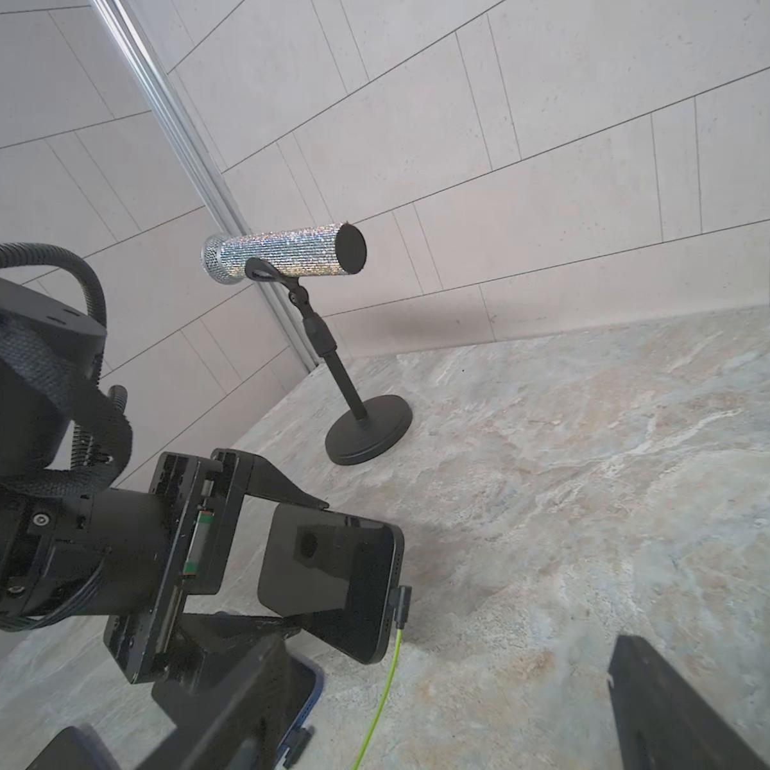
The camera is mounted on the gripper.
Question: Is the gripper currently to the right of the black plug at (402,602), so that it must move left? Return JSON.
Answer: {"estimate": true}

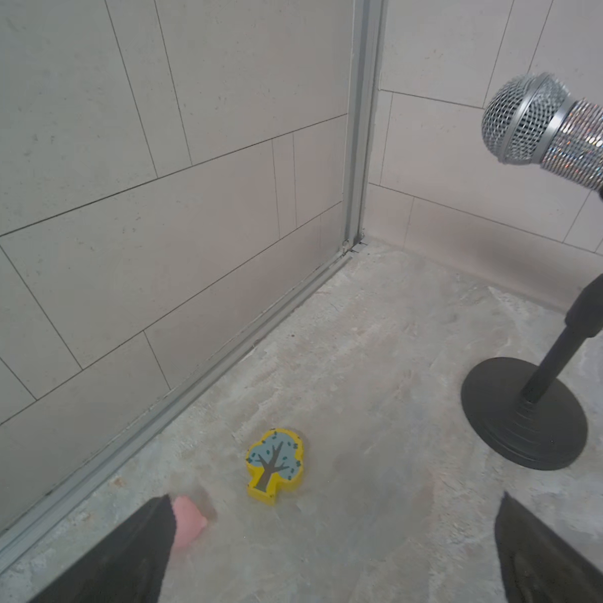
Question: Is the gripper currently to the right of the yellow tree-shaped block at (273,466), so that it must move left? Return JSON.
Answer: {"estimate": true}

